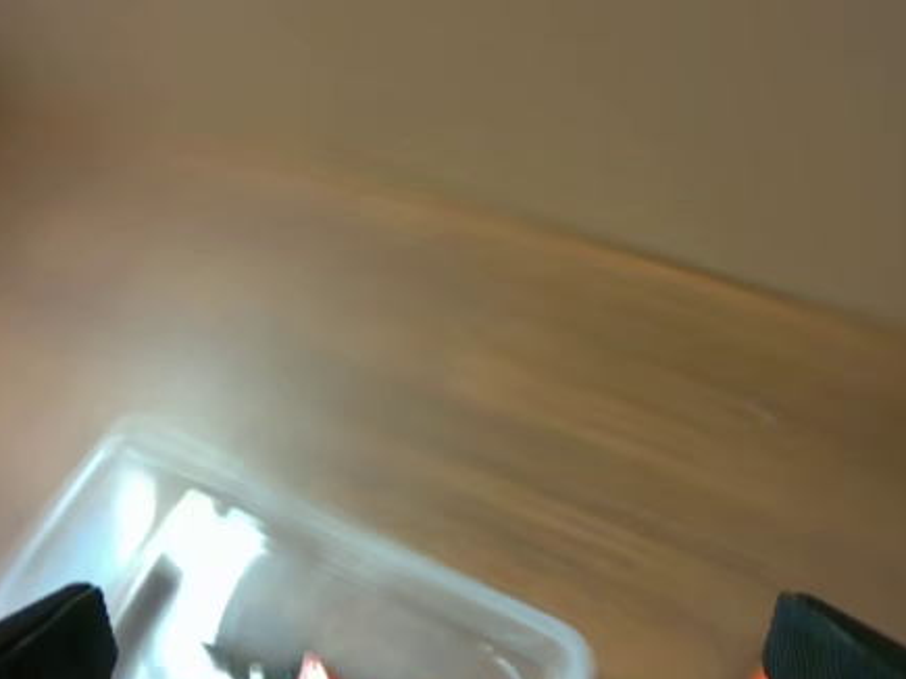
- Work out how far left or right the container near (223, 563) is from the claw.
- Left: 6.0 inches
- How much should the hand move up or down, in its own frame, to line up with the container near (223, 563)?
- Down: 9.8 inches
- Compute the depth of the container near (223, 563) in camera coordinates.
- 18.7 inches
